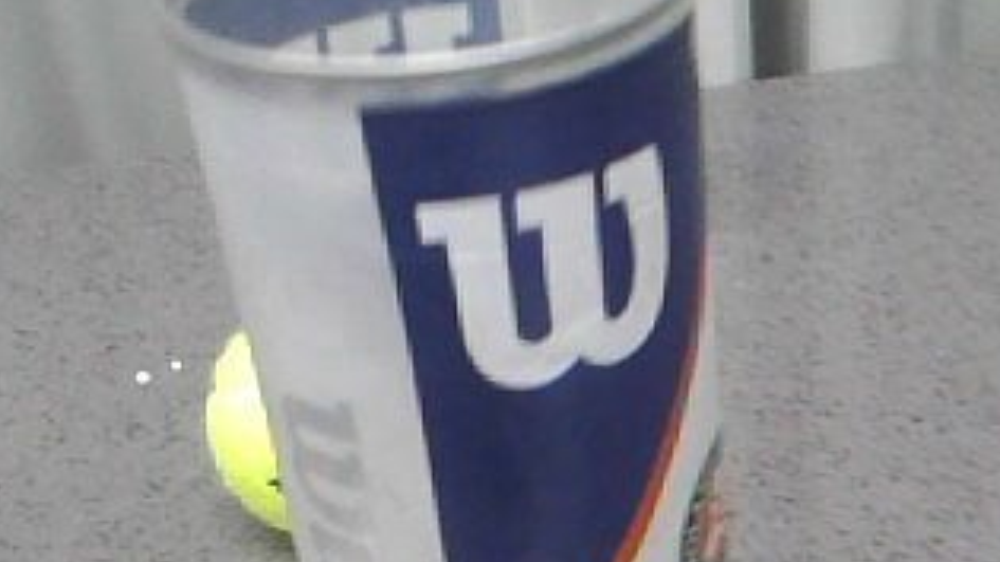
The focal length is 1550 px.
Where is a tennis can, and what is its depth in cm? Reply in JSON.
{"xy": [442, 100], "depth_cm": 19.1}
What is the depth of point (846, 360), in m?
0.506
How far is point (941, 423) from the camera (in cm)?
47.4
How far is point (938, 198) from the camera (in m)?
0.596
